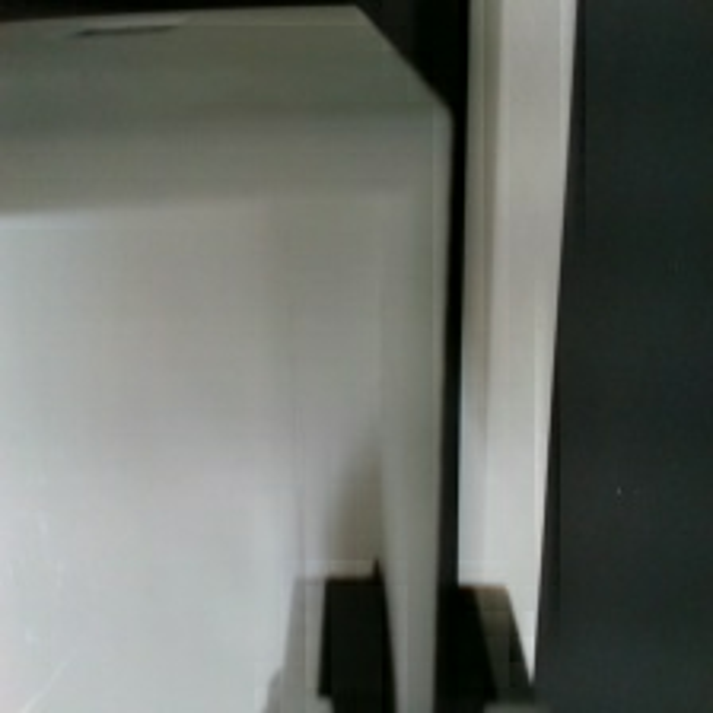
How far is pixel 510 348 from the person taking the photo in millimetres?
155

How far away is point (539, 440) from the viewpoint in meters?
0.16

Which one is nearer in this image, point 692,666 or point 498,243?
point 498,243

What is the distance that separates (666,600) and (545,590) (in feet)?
0.18

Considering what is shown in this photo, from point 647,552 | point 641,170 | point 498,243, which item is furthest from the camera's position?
point 647,552

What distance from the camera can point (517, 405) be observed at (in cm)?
15.9

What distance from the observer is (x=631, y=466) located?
20.3 cm

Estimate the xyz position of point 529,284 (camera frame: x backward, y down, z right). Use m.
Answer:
(-0.151, -0.011, 0.051)

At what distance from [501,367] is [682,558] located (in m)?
0.12

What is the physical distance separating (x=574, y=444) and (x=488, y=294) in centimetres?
7.1

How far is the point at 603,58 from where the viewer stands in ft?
0.55

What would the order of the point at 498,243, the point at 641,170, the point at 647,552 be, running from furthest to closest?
the point at 647,552 → the point at 641,170 → the point at 498,243

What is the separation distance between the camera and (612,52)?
0.17m

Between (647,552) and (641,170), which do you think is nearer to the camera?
(641,170)

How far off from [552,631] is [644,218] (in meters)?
0.10

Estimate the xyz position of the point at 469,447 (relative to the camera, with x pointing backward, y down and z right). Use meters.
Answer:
(-0.168, 0.018, 0.036)

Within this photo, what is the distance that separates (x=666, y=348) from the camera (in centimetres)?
19.3

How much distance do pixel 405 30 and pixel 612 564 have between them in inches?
5.98

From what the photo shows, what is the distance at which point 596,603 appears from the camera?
0.711 ft

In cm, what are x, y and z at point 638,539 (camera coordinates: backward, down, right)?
(-21.1, 4.4, 11.6)

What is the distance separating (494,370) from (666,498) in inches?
4.08

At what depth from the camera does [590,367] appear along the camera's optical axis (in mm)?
192
